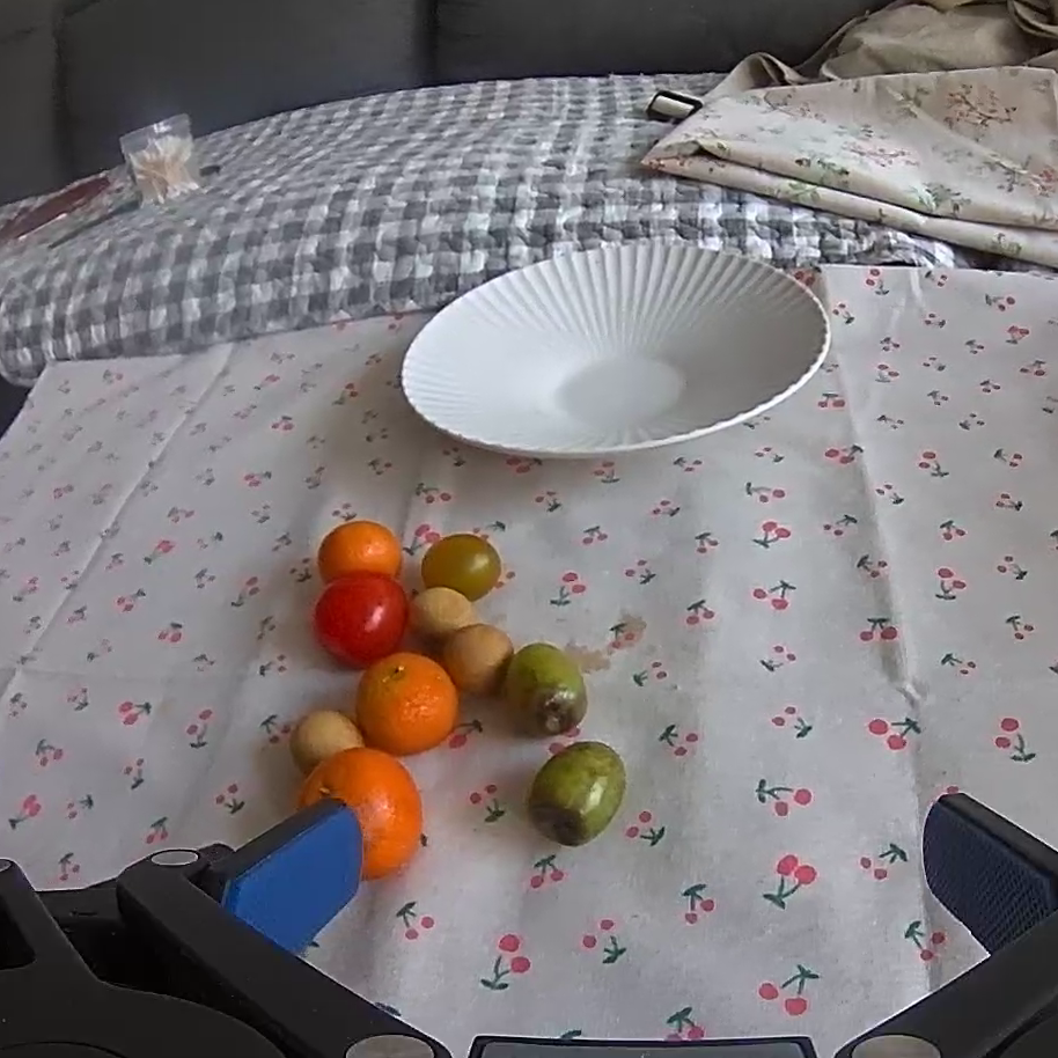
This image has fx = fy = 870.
will need to grip the green fruit near (575, 791), how wide is it
A: 1.6 cm
B: 3.4 cm
C: 7.1 cm
B
For this photo, is the white ribbed plate near (615, 347) or the green fruit near (575, 791) closer to the camera?
A: the white ribbed plate
B: the green fruit
B
